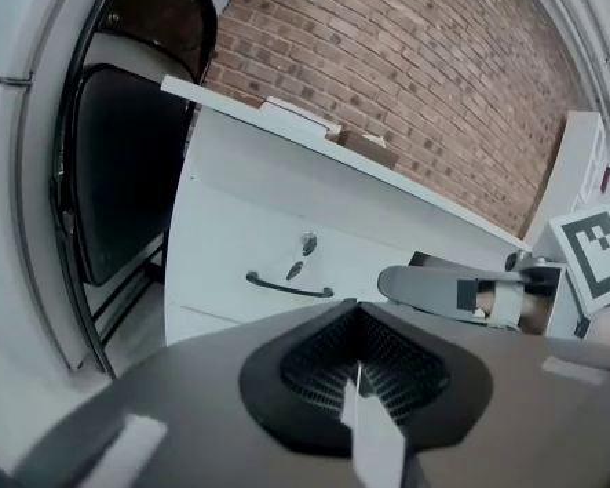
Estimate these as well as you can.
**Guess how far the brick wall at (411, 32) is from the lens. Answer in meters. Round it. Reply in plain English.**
The range from the camera to the brick wall at (411, 32) is 0.50 m.

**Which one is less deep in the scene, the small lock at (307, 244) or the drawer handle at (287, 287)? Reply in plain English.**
Between the small lock at (307, 244) and the drawer handle at (287, 287), the one that comes first in depth is the small lock.

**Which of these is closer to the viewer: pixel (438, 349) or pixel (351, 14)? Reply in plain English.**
Between pixel (438, 349) and pixel (351, 14), the one more in the foreground is pixel (438, 349).

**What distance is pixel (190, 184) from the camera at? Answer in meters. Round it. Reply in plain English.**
The scene depth at pixel (190, 184) is 0.23 m.

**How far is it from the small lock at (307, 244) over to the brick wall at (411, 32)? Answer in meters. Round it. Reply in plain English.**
Measured point to point, the small lock at (307, 244) and the brick wall at (411, 32) are 0.98 m apart.

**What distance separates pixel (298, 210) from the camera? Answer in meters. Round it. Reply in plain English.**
The range from the camera to pixel (298, 210) is 0.25 m.

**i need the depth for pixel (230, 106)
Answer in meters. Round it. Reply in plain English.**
The photo places pixel (230, 106) at a depth of 0.15 m.

